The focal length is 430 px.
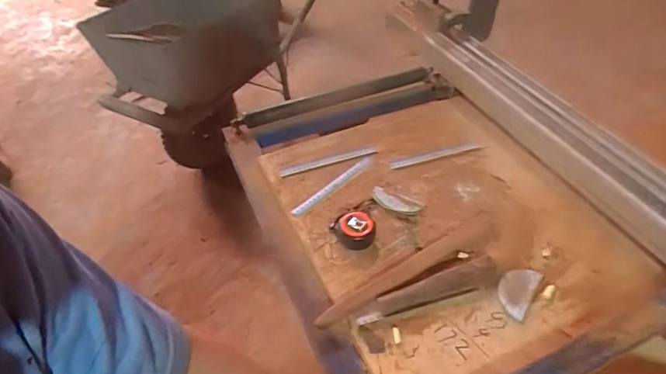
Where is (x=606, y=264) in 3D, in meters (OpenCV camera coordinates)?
(0.417, 0.119, 0.660)

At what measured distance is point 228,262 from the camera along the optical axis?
5.288 ft

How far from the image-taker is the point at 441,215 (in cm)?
73.5

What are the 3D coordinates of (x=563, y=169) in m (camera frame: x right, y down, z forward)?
(0.423, -0.032, 0.793)

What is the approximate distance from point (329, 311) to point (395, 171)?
0.308 m

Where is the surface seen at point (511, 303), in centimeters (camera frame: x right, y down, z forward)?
(25.5, 16.7, 61.9)

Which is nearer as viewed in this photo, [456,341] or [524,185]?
[456,341]

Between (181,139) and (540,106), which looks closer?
(540,106)

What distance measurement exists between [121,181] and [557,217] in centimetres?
184.3

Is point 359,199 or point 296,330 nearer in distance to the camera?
point 359,199

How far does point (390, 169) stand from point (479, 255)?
231 mm

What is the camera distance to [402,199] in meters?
0.762

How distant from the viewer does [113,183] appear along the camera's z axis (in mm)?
2000

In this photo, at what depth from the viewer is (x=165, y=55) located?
1.458 meters

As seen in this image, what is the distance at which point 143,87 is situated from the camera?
4.882 feet

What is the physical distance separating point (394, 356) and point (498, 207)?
0.330 metres

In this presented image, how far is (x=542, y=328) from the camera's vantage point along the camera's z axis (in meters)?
0.597

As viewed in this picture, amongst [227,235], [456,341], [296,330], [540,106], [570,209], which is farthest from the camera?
[227,235]

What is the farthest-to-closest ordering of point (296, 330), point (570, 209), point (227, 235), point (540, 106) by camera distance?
point (227, 235) > point (296, 330) > point (540, 106) > point (570, 209)

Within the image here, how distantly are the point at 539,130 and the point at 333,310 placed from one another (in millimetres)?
541

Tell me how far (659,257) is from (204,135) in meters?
1.655

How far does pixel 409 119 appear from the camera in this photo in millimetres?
938

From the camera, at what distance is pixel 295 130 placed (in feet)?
3.101
